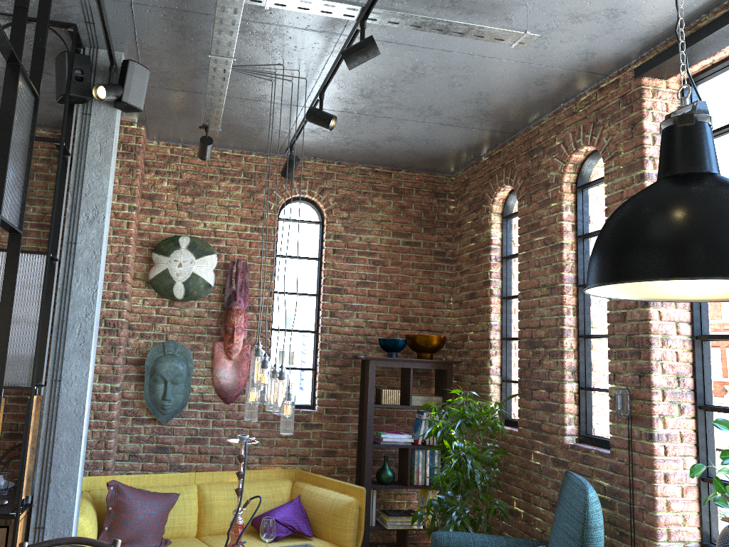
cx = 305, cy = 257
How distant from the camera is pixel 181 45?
351 centimetres

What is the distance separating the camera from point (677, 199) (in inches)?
60.2

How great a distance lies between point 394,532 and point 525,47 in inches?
150

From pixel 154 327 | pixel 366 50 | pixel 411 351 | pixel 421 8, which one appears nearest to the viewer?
pixel 366 50

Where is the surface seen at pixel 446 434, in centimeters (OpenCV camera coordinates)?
(91, 113, 400)

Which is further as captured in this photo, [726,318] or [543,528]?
[543,528]

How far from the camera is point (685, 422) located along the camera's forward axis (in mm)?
3090

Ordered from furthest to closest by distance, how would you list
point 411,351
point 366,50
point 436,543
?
point 411,351
point 436,543
point 366,50

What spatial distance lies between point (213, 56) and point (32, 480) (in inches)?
93.6

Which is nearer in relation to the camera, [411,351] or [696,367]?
[696,367]

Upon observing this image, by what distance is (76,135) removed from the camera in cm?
351

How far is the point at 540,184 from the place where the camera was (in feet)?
13.8

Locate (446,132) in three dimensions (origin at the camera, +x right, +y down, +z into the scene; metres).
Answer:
(1.04, -0.92, 4.63)

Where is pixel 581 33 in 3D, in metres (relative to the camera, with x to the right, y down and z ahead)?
(1.39, -1.13, 3.17)

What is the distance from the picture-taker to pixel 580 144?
3.80m

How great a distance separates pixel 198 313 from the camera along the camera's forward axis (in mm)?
4991

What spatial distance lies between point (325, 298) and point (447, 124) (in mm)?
1707

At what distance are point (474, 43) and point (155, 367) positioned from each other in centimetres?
318

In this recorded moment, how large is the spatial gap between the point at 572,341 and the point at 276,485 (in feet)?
7.83

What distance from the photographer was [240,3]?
111 inches

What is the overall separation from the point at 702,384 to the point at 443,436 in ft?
5.09

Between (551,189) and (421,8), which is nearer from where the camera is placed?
(421,8)

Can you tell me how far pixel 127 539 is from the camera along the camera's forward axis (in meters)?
3.86
